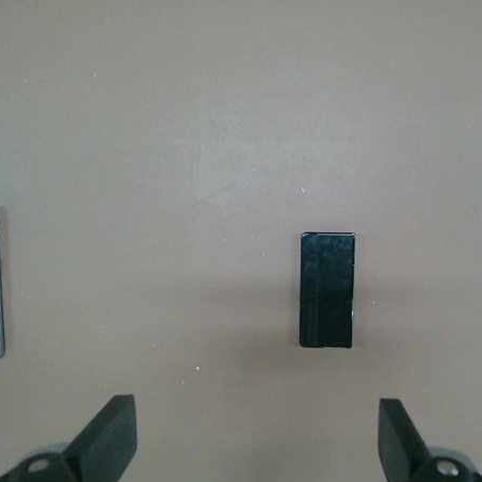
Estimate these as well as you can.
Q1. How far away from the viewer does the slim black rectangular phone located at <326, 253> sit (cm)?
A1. Its depth is about 54.6 cm.

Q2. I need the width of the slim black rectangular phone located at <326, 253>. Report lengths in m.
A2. That'd be about 0.068 m.

